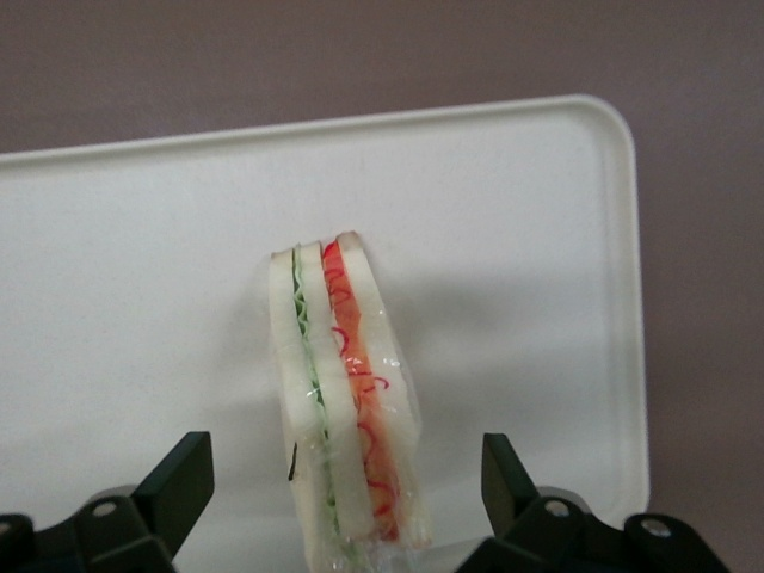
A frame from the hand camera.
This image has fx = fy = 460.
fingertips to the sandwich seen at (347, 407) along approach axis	0.013 m.
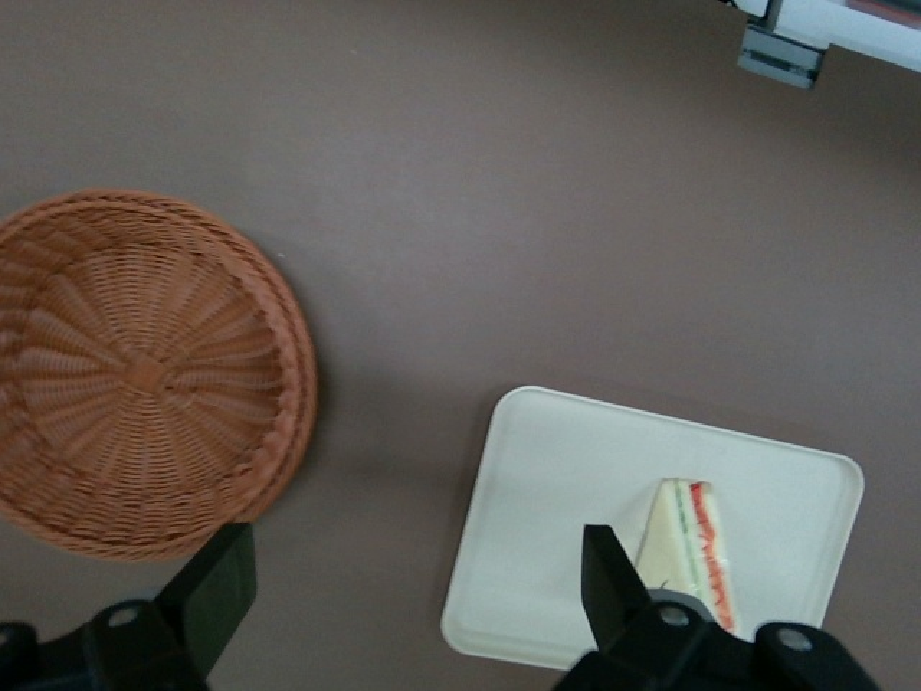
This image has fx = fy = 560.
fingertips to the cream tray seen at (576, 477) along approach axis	0.345 m.
